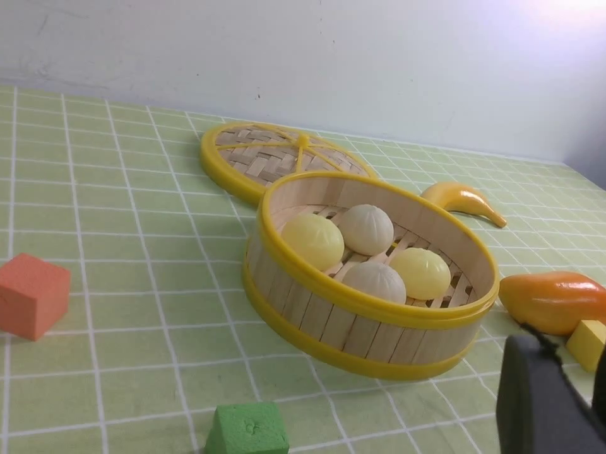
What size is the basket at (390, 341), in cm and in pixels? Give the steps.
Real size ≈ 19.3 cm
Opposite edges: (255, 231), (480, 323)
Size in pixels = √((480 - 255)² + (323 - 231)²) = 243 px
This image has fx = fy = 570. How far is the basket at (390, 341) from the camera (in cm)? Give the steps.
Depth = focal length · real size / size in pixels = 570 · 19.3 / 243 = 45.3 cm
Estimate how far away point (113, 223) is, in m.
0.493
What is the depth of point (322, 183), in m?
0.571
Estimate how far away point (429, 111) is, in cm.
94.5
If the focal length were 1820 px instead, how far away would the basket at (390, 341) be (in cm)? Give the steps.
Depth = focal length · real size / size in pixels = 1820 · 19.3 / 243 = 144.6 cm
